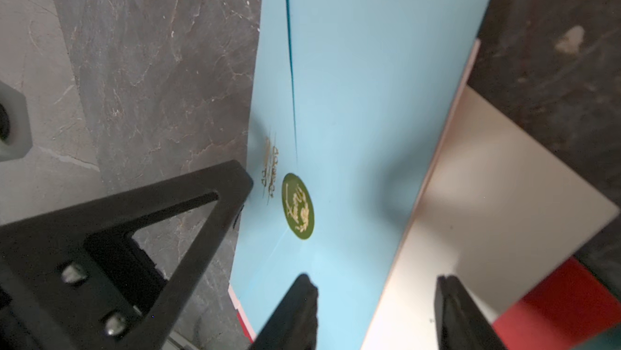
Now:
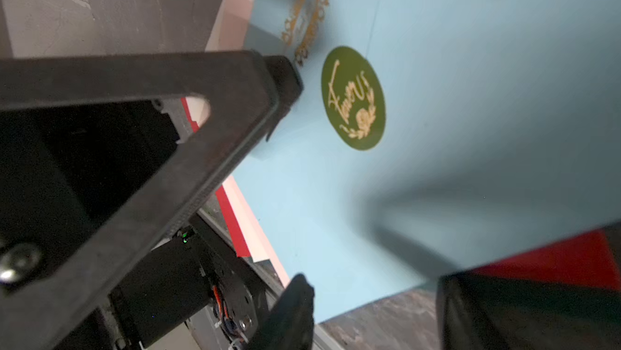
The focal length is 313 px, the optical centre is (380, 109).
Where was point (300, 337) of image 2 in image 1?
on the gripper
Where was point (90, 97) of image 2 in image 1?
moved
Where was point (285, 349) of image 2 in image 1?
on the gripper
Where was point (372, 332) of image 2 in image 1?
out of view
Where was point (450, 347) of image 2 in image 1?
on the gripper
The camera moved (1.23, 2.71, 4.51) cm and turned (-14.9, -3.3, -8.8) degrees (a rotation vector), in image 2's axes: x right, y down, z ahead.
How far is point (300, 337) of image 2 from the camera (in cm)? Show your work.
In image 1: it moves with the camera, so can't triangulate
Estimated depth: about 8.3 cm
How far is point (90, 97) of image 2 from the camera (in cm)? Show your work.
In image 1: it moved, so can't triangulate
Estimated depth: about 7.1 cm
